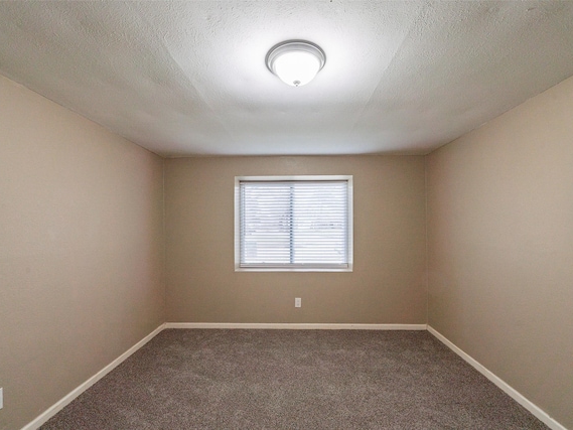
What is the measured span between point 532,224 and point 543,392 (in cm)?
114

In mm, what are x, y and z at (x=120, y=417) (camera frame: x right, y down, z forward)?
(-1160, 1415, 1860)

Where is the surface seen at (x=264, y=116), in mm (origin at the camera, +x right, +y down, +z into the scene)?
(-179, -802, 2161)

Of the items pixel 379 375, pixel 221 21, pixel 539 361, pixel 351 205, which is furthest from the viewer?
pixel 351 205

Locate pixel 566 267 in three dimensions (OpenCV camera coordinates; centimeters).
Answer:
(173, 32, 163)

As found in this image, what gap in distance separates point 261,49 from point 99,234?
209cm

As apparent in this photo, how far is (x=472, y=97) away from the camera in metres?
1.82

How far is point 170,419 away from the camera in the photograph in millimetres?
1841

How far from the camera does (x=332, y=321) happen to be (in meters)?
3.40

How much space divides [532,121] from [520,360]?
1735 mm

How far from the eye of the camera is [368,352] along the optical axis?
2.77 m

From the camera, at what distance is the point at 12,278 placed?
1626 mm

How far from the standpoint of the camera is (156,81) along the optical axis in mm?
1612

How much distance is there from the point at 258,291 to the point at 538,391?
8.75ft

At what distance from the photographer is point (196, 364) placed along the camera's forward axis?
256 cm

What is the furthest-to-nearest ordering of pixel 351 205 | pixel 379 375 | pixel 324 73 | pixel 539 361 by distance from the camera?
pixel 351 205
pixel 379 375
pixel 539 361
pixel 324 73

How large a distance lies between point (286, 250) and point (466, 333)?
2.15 m

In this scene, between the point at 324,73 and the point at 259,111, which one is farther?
the point at 259,111

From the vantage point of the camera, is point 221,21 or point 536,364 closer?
point 221,21

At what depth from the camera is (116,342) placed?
2553mm

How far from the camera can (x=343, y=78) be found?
1584 mm

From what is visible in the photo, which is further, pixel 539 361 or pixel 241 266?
pixel 241 266

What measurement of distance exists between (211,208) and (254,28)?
2.57 m
